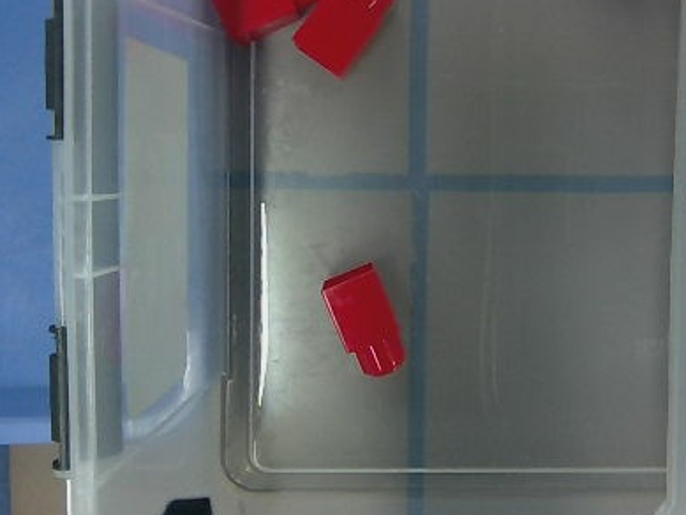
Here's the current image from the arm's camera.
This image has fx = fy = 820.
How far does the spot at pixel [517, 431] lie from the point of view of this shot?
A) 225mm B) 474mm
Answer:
B
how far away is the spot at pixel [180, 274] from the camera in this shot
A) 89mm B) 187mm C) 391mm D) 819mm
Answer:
C
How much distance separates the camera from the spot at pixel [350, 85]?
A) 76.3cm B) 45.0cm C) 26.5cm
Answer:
B
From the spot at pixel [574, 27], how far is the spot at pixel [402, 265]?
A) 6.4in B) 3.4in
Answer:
A
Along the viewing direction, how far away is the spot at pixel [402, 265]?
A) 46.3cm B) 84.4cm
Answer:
A
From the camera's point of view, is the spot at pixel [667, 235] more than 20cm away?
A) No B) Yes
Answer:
B
